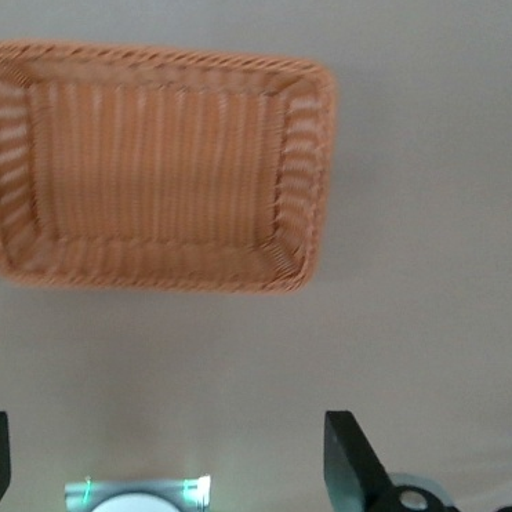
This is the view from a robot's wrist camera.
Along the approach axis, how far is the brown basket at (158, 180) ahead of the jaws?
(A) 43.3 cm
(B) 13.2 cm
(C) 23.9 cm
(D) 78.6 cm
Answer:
(A) 43.3 cm
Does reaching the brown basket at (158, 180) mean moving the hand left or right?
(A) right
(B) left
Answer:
(B) left
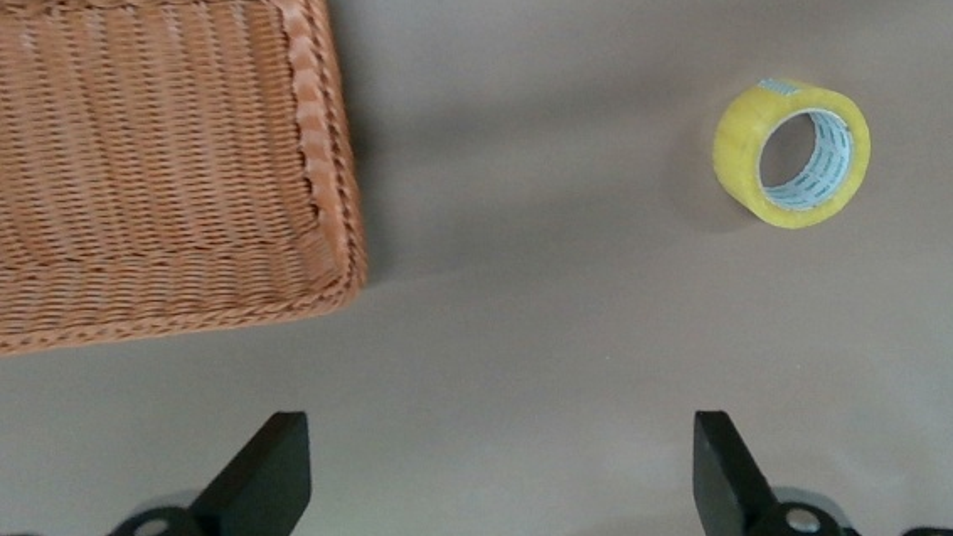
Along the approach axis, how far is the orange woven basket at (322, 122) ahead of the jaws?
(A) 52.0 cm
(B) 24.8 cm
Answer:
(B) 24.8 cm
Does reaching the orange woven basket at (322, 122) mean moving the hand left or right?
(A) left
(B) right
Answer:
(A) left
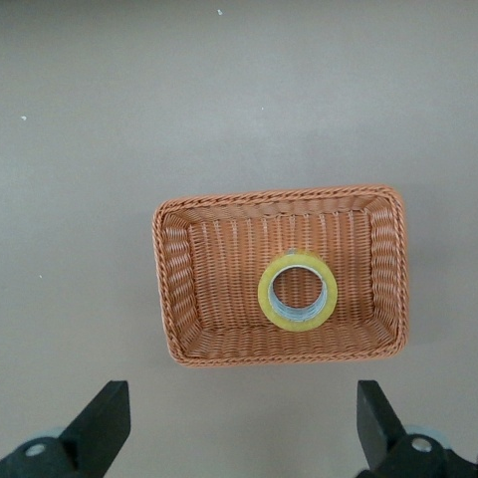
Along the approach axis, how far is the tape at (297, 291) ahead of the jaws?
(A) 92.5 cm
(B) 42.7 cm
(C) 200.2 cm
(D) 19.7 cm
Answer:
(B) 42.7 cm
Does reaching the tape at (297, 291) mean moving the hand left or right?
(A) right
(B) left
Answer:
(A) right
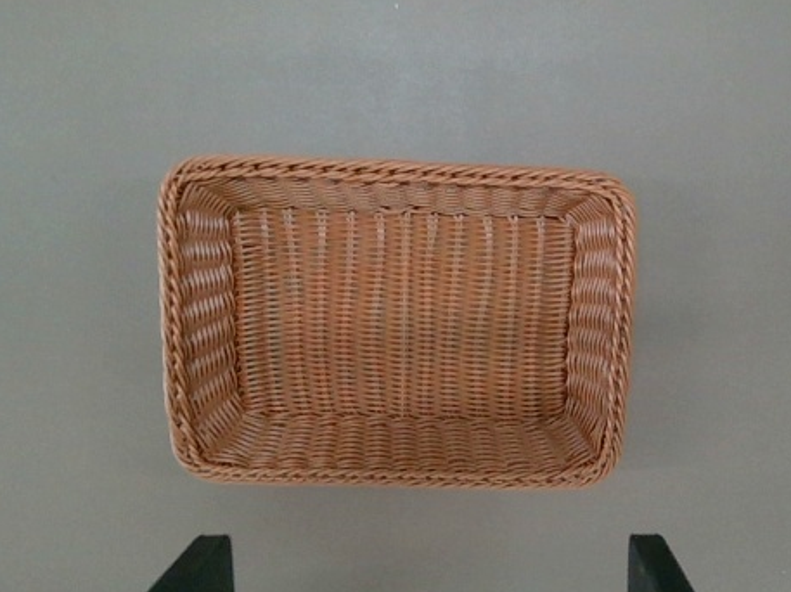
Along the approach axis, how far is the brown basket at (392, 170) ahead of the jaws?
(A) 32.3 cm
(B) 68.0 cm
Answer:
(A) 32.3 cm
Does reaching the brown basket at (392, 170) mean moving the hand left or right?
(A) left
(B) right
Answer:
(A) left
